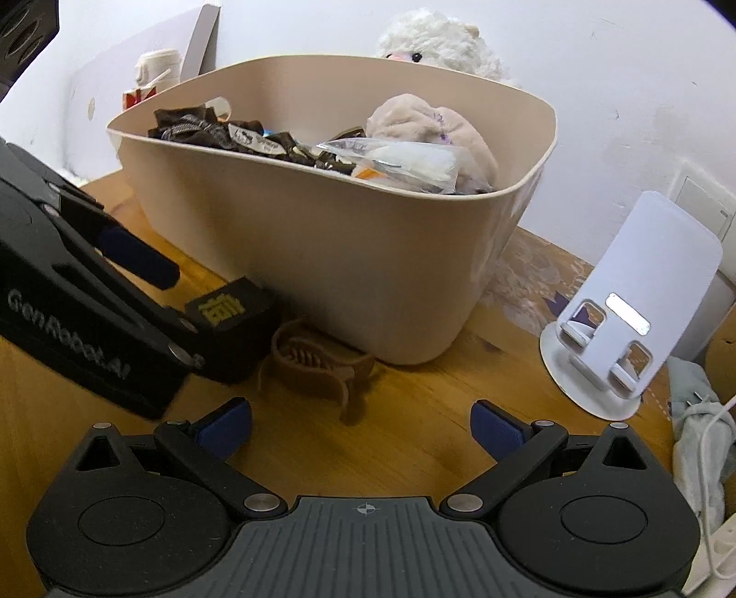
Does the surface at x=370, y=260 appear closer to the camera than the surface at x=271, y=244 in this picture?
Yes.
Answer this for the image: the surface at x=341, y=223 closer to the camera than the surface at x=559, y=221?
Yes.
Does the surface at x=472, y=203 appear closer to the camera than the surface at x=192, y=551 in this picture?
No.
